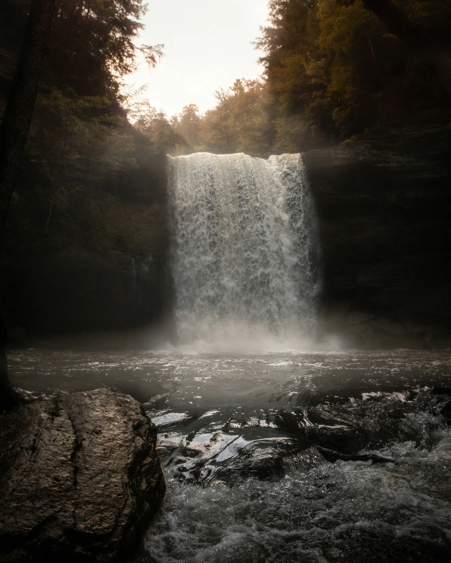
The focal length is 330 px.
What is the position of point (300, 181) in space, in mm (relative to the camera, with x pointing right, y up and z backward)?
(3299, 4431, -14523)

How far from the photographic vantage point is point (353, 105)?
16578mm

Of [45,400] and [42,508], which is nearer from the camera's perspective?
[42,508]

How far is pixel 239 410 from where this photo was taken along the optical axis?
498 centimetres

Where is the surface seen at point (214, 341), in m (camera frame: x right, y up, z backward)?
(-0.44, -2.45, -13.41)

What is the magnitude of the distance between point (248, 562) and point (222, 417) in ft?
8.17

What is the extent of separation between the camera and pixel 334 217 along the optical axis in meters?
14.9

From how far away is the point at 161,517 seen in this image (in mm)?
2621

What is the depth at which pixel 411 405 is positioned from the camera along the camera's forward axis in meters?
5.18

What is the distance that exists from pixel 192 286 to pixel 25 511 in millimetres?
12037

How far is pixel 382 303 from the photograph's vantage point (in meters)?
14.5

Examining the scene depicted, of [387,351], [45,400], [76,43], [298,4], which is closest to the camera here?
[45,400]

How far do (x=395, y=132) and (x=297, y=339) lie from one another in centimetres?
981

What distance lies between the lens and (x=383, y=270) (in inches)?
570

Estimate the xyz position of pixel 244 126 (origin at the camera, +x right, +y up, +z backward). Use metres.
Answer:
(1.51, 12.53, -26.58)

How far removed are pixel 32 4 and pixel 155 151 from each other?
10.4m

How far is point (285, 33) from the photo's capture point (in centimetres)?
2442

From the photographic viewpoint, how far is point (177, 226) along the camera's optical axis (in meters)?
14.5

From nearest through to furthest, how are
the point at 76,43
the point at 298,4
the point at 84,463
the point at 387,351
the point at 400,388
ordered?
the point at 84,463 < the point at 400,388 < the point at 387,351 < the point at 76,43 < the point at 298,4

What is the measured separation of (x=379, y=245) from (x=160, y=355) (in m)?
10.4

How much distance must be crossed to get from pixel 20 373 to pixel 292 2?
1158 inches

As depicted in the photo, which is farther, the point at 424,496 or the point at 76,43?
the point at 76,43

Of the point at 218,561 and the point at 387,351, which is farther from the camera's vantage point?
the point at 387,351
